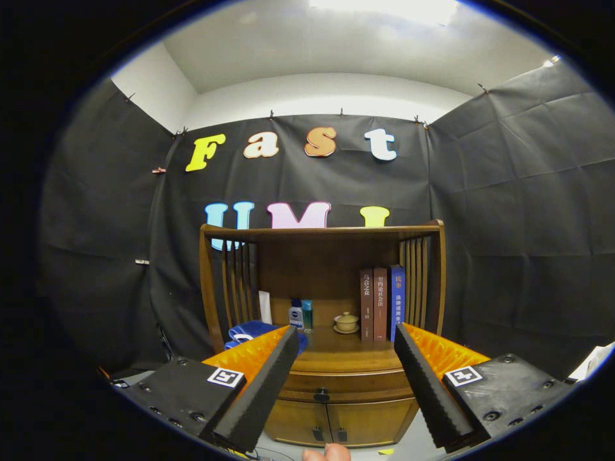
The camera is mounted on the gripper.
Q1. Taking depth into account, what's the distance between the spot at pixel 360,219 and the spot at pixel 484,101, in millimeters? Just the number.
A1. 1121

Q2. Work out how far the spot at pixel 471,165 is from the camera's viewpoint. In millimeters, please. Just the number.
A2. 814

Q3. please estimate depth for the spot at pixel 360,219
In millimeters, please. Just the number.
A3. 1104

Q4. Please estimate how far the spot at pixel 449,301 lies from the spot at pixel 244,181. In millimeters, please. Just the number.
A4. 1387

